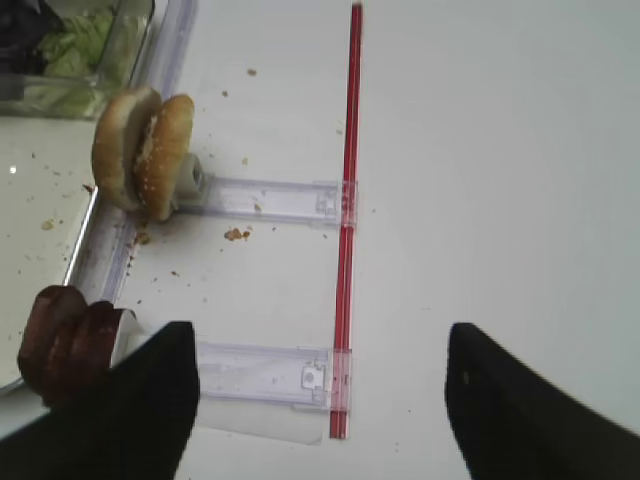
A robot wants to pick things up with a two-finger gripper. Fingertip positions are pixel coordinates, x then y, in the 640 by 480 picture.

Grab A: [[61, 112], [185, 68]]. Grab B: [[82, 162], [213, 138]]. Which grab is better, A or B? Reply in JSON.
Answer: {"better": "B", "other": "misses"}

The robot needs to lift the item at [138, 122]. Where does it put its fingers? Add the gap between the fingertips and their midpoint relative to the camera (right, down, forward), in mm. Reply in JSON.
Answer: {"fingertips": [[80, 164], [211, 117]], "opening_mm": 89, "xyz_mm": [-116, -57, 328]}

